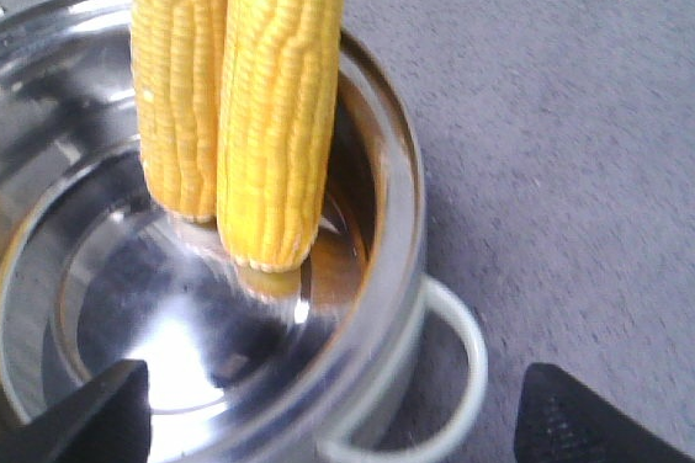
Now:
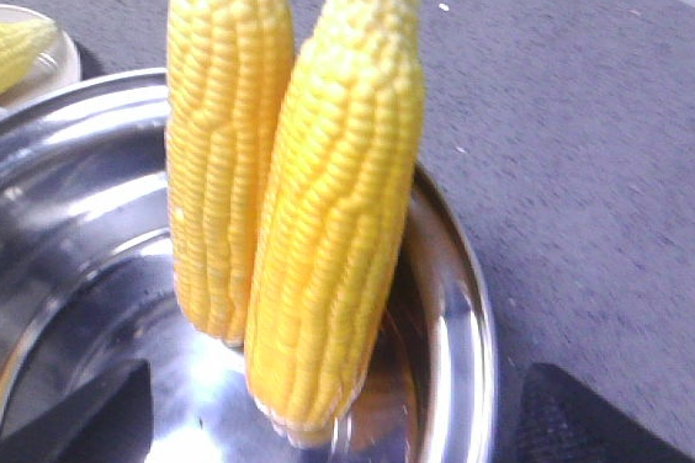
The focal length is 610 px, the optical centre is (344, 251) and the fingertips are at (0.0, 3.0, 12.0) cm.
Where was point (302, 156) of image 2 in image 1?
[255, 6]
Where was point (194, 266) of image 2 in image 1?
[165, 142]
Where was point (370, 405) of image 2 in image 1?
[325, 263]
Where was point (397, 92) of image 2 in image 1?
out of view
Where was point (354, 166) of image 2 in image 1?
[297, 8]
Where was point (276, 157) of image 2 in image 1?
[231, 18]
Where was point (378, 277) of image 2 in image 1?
[323, 113]
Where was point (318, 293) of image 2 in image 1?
[279, 129]
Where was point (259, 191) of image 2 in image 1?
[216, 61]
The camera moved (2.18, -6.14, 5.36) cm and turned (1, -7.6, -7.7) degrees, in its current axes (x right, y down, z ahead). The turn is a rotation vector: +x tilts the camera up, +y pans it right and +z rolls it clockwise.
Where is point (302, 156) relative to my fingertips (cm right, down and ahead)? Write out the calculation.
Same point in image 1: (255, 6)
Lens distortion: small
With the camera's turn undone = (255, 6) rotated by (-1, 7.6, 7.7) degrees = (369, 16)
Parallax in y = 16 - 156 = -140 px
Pixels from centre = 16 - 251 = -235 px
Depth = (focal length * move down - pixels from centre * move ahead) / parallax = (610 * (-6.14) - (-235) * 5.36) / (-140) = (-3745.4 - (-1259.6)) / (-140) = -2485.8 / (-140) = 17.8 cm
Right of the camera = (x - centre x) * depth / focal length = (302 - 344) * 17.8 / 610 = -1.2 cm
Down from the camera = (y - centre y) * depth / focal length = (156 - 251) * 17.8 / 610 = -2.8 cm
Offset = (right, down, depth) - fingertips = (-1.2, -2.8, 17.8) - (0.0, 3.0, 12.0) = (-1.2, -5.8, 5.8) cm
Would closing now pinch that exact spot? no
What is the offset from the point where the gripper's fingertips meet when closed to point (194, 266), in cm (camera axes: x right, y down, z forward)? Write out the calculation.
Same point in image 1: (165, 142)
Lens distortion: small
With the camera's turn undone = (165, 142) rotated by (-1, 7.6, 7.7) degrees = (265, 139)
Parallax in y = 139 - 266 = -127 px
Pixels from centre = 139 - 251 = -112 px
Depth = (focal length * move down - pixels from centre * move ahead) / parallax = (610 * (-6.14) - (-112) * 5.36) / (-127) = (-3745.4 - (-600.32)) / (-127) = -3145.08 / (-127) = 24.8 cm
Right of the camera = (x - centre x) * depth / focal length = (194 - 344) * 24.8 / 610 = -6.1 cm
Down from the camera = (y - centre y) * depth / focal length = (266 - 251) * 24.8 / 610 = 0.6 cm
Offset = (right, down, depth) - fingertips = (-6.1, 0.6, 24.8) - (0.0, 3.0, 12.0) = (-6.1, -2.4, 12.8) cm
Would closing now pinch that exact spot? no
